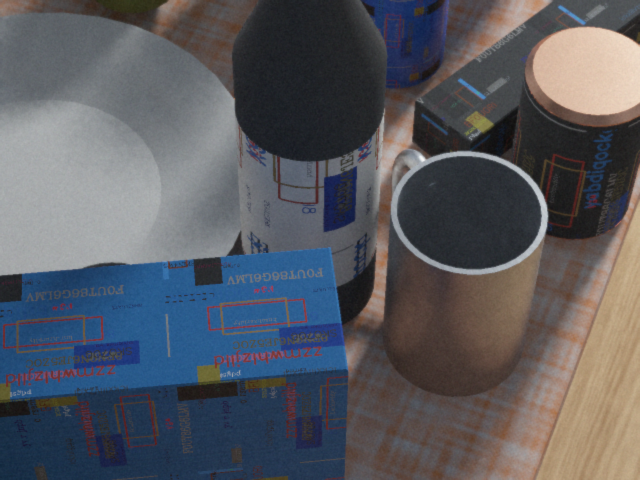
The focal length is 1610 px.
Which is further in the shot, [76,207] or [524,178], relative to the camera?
[76,207]

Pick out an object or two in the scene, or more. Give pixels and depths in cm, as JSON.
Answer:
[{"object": "can", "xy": [581, 128], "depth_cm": 86.8}]

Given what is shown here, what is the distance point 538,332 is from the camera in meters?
0.911

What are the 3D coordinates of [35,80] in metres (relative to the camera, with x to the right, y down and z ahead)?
(-0.180, -0.101, 1.015)

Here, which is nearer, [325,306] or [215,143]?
[325,306]

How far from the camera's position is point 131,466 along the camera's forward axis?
2.216ft

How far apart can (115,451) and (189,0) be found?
47.6 centimetres

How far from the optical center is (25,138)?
0.991m

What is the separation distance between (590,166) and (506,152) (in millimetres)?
107

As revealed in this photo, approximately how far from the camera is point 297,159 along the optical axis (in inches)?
31.10

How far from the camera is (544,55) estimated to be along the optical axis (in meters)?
0.890

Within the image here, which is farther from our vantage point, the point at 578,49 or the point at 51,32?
the point at 51,32

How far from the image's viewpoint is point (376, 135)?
80.6cm

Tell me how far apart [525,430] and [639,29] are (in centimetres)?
29.8

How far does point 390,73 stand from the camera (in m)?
1.005

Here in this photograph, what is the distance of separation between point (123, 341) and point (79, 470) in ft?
0.223

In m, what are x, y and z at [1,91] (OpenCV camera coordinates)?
(-0.200, -0.093, 1.011)

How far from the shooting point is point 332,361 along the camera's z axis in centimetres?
63.7
